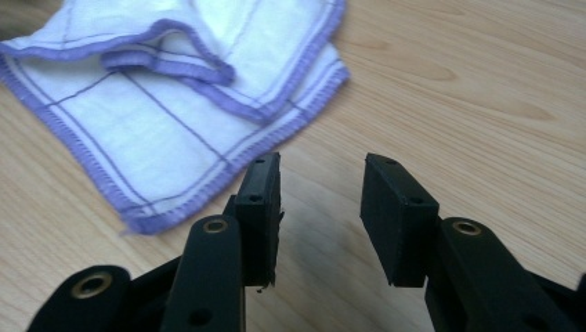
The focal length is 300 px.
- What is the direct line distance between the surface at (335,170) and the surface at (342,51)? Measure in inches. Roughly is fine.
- Approximately 3 inches
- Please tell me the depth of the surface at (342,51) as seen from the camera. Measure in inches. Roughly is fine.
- Approximately 7 inches
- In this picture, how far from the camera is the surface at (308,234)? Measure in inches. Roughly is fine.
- Approximately 5 inches
